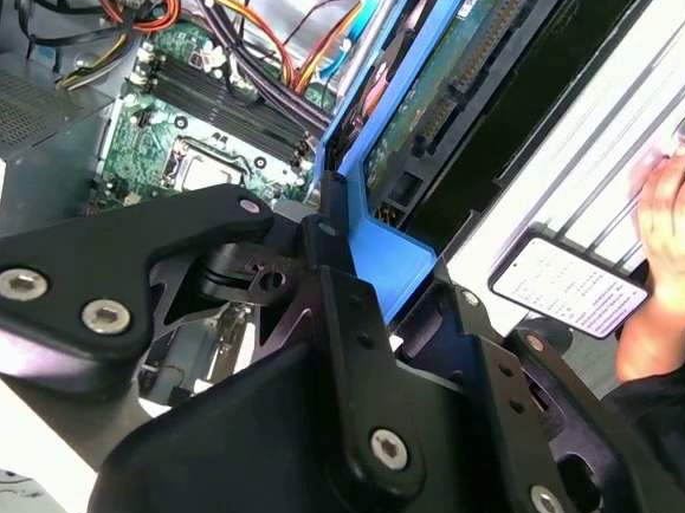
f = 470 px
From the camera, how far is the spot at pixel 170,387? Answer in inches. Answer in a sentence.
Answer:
The spot at pixel 170,387 sits about 14.6 in away.
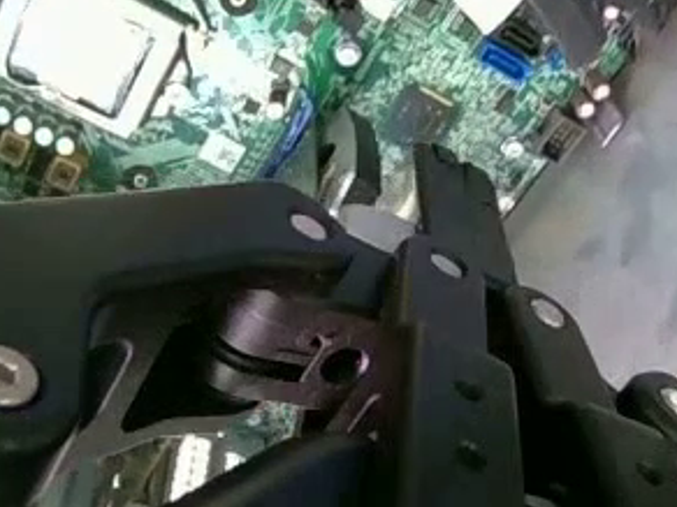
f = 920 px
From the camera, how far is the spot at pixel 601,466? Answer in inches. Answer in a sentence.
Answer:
The spot at pixel 601,466 sits about 3.7 in away.
